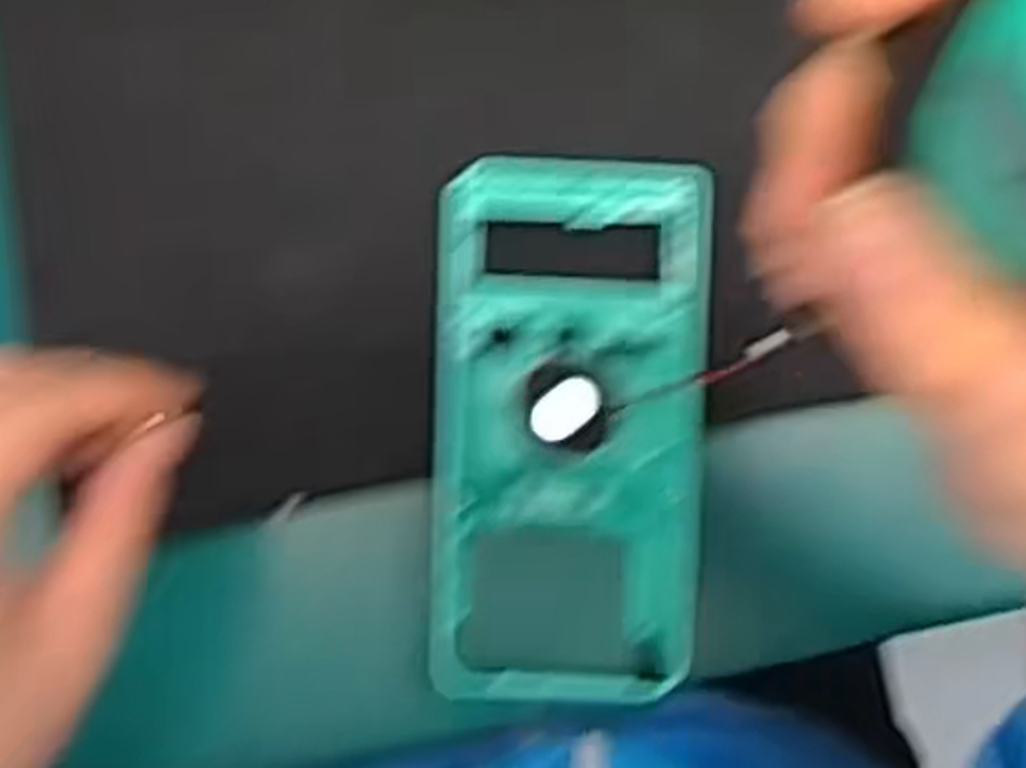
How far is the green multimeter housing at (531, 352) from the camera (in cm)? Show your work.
Opposite edges: (576, 158), (562, 701)
Actual size ≈ 18.3 cm
Apparent size = √((576 − 562)² + (701 − 158)²) = 543 px
Focal length ≈ 1330 px
Distance = focal length × actual size ÷ apparent size = 1330 × 18.3 ÷ 543 = 44.8 cm
